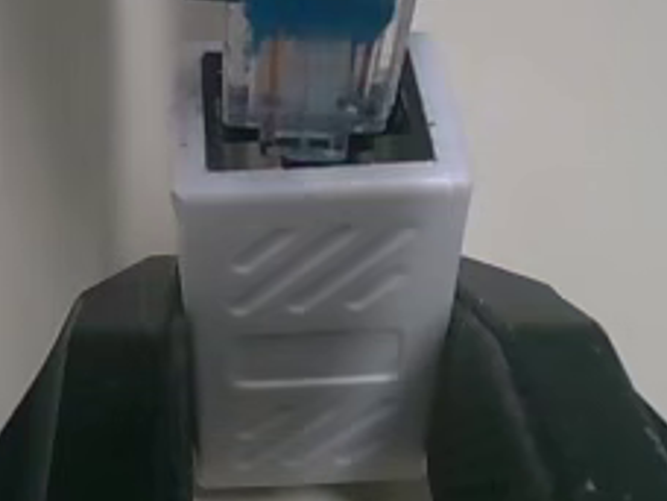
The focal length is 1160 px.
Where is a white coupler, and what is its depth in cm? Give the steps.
Position in the image: (320, 285)
Endpoints: (178, 275), (461, 255)
Size in pixels = √((461 - 178)² + (275 - 255)²) = 284 px
Physical size ≈ 1.9 cm
Distance from the camera = focal length · physical size / size in pixels = 1160 · 1.9 / 284 = 7.8 cm
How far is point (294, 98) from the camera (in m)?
0.075
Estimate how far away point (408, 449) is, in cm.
9.1
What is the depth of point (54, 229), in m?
0.114
